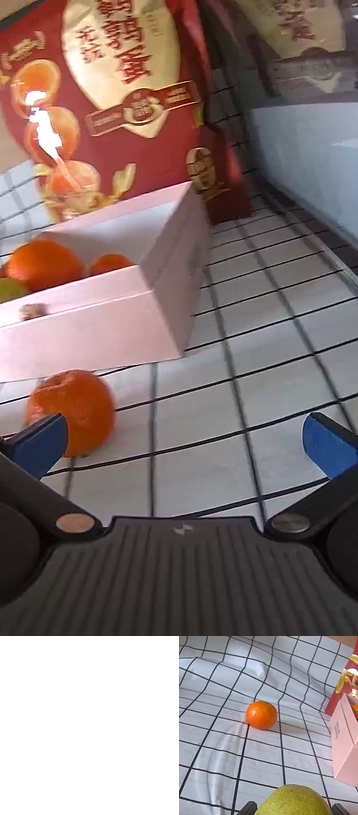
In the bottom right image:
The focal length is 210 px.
> How far is pixel (344, 663) beyond pixel (224, 732) as seen from the camera? Use centimeters. A rough figure will do.
19 cm
> Figure out whether pixel (356, 671) or pixel (335, 792) is nearer the camera.
pixel (335, 792)
> Looking at this photo, what's the depth of pixel (311, 773)? Use centimeters. A rough figure will do.
24 cm
